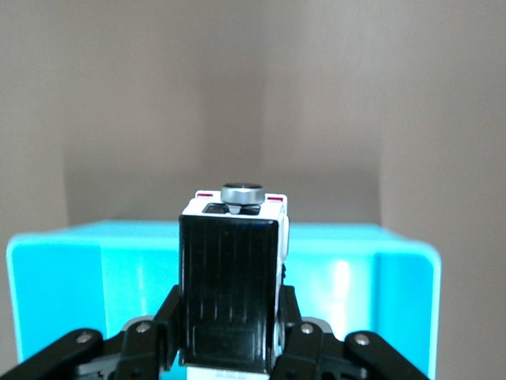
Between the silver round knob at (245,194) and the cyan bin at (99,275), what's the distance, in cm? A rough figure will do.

26 centimetres

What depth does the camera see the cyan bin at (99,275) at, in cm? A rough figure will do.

33 centimetres

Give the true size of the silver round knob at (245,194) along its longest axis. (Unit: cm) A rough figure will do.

2 centimetres

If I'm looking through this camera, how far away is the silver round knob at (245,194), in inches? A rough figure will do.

6 inches

